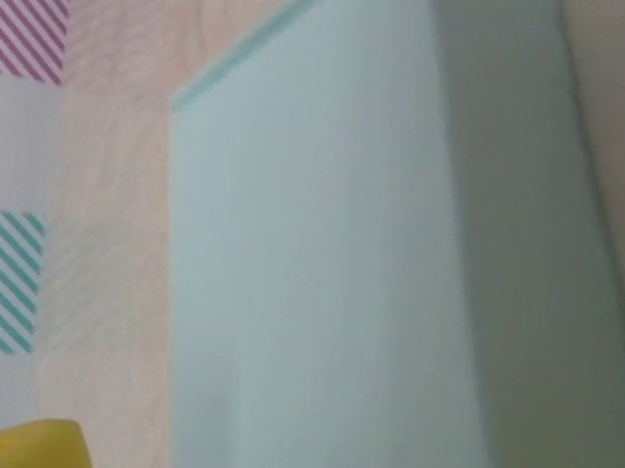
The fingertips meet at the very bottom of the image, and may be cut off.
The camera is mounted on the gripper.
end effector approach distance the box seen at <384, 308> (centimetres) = 2.3
